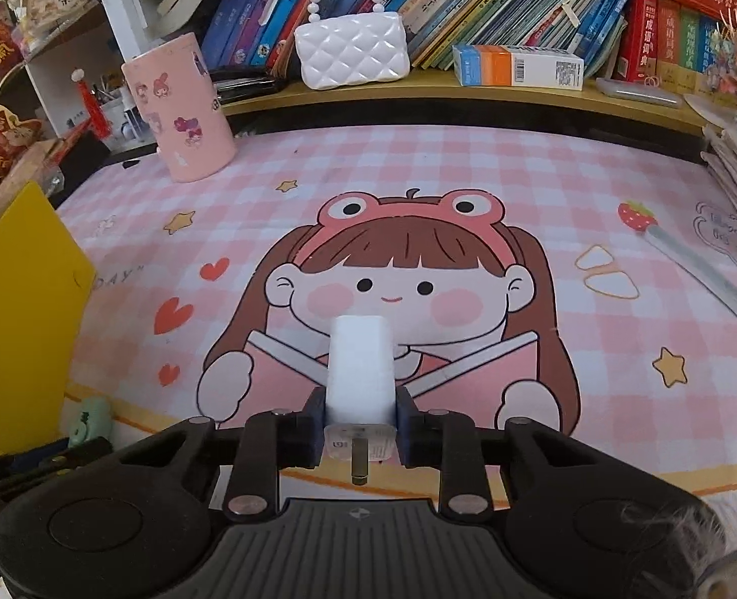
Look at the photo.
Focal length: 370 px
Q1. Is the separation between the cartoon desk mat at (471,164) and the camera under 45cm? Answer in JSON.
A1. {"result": true}

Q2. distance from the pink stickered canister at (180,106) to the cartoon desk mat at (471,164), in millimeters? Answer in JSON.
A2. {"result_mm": 305}

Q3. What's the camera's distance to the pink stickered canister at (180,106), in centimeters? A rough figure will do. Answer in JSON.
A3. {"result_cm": 32}

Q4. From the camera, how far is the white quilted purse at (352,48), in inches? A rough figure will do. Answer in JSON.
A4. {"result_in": 14}

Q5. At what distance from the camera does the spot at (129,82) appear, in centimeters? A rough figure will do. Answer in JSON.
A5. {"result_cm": 30}

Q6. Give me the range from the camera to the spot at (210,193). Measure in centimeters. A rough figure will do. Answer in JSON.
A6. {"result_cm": 36}

